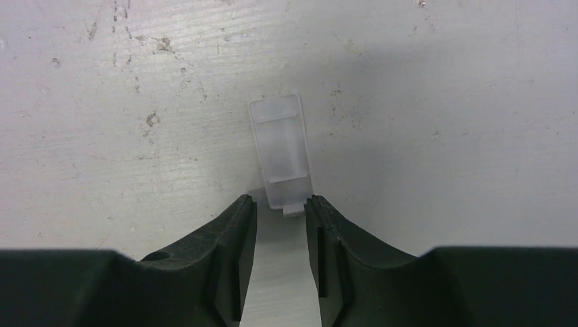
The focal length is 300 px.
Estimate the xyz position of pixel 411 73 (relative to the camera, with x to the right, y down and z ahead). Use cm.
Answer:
(5.7, -4.1, 13.5)

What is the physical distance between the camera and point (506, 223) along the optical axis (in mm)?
160

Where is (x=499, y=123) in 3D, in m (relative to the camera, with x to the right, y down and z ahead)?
(0.104, -0.019, 0.143)

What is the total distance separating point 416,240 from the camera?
0.161m

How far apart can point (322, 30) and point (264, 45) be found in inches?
1.02

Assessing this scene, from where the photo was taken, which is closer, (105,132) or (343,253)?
(343,253)

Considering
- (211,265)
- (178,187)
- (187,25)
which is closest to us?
(211,265)

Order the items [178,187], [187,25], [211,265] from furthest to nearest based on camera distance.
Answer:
[178,187], [187,25], [211,265]

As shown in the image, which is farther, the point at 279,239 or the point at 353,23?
the point at 279,239

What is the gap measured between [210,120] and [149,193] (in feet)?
0.160

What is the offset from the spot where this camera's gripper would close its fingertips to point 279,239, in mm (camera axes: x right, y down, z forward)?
(-1, 22, 8)

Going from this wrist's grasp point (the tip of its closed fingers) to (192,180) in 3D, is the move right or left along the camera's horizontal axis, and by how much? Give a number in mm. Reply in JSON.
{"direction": "left", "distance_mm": 44}

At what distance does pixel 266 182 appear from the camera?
0.147 meters

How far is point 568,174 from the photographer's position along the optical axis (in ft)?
0.501

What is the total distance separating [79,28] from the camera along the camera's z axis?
0.406 ft

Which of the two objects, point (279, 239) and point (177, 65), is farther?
point (279, 239)

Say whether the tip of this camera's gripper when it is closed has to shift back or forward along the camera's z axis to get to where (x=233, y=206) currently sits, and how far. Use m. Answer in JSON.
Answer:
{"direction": "back", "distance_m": 0.027}

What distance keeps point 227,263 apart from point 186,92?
0.283 feet

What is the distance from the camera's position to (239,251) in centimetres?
9.5

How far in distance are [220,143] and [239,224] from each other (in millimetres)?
53

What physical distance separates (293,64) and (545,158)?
137mm

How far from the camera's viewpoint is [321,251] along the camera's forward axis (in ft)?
0.306

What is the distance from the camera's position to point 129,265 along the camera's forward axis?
0.034 m

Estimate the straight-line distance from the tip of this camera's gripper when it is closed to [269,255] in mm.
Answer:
35

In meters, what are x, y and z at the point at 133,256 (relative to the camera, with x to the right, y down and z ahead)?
(-0.082, 0.050, 0.157)

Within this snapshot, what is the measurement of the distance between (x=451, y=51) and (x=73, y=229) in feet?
0.671

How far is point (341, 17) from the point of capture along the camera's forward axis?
127 millimetres
